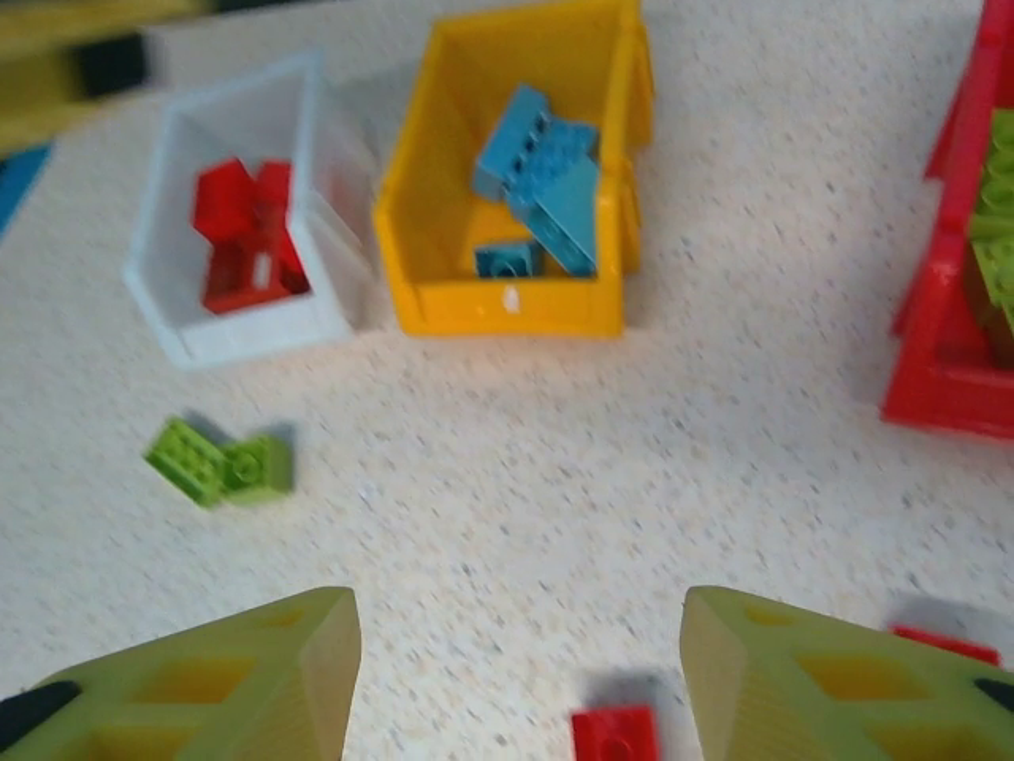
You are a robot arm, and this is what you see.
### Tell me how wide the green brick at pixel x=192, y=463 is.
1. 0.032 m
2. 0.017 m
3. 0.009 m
1.

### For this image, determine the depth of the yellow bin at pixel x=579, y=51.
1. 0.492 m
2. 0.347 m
2.

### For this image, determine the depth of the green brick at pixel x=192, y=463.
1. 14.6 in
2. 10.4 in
1.

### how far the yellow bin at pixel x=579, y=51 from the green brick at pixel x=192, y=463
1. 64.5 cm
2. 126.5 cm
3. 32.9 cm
3.

